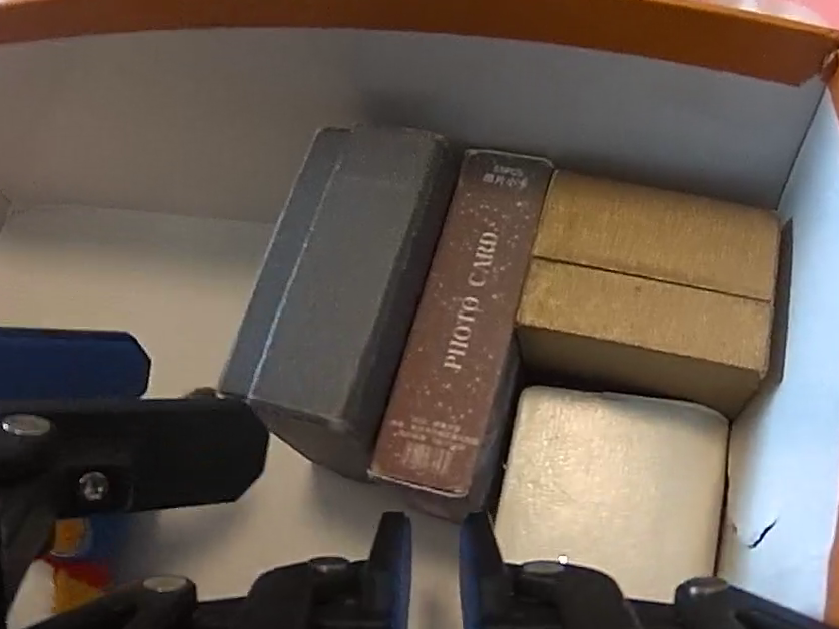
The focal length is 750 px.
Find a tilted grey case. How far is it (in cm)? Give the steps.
Location: (341, 288)
Edges: (262, 266), (415, 312)
Span in the image = √((415 - 262)² + (312 - 266)²) = 160 px
Actual span ≈ 3.7 cm
Depth = focal length × actual span / span in the image = 750 × 3.7 / 160 = 17.3 cm
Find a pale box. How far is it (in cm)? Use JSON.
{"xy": [610, 468], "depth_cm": 18.5}
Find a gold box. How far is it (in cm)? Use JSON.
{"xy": [651, 277], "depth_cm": 17.0}
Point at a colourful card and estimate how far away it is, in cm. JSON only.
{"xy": [76, 568], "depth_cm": 18.2}
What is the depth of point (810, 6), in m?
0.22
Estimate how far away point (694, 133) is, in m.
0.16
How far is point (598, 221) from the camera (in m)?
0.18
